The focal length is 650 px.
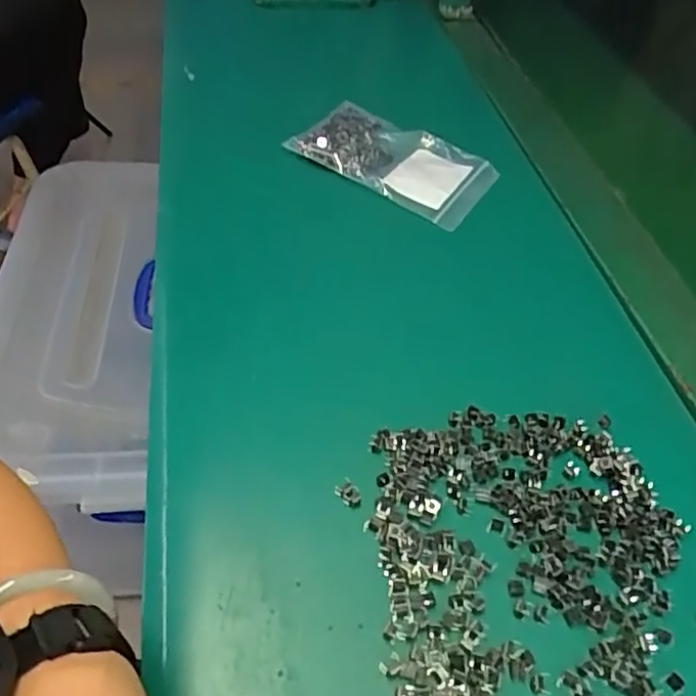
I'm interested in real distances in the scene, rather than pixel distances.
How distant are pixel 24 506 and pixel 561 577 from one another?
0.246 metres

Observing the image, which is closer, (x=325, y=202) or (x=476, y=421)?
(x=476, y=421)

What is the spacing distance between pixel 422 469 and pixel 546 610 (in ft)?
0.277

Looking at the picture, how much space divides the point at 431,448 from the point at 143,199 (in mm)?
784

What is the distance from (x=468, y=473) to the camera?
13.01 inches

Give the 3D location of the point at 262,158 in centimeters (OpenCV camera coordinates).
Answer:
(-7.7, -17.1, 58.7)

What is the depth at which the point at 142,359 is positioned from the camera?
2.752 feet

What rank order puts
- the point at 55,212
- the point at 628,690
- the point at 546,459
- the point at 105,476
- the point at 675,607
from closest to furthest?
the point at 628,690
the point at 675,607
the point at 546,459
the point at 105,476
the point at 55,212

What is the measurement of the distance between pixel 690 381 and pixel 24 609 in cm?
36.6

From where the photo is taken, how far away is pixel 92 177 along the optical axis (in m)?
1.065

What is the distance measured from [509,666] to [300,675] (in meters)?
0.086

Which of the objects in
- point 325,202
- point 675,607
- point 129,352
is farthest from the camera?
point 129,352

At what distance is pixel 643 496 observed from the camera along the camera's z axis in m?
0.330

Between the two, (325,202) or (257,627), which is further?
(325,202)

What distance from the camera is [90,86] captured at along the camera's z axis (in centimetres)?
191.7

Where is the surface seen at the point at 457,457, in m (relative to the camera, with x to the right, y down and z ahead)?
(0.056, 0.056, 0.334)

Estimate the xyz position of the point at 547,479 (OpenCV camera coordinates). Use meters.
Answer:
(0.102, 0.067, 0.334)

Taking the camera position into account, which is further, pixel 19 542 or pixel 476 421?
pixel 476 421

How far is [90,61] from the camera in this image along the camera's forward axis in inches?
73.76

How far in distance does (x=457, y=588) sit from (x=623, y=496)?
0.103m

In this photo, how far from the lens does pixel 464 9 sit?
76.4 cm

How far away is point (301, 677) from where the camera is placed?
26.0 centimetres

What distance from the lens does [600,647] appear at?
0.912 ft
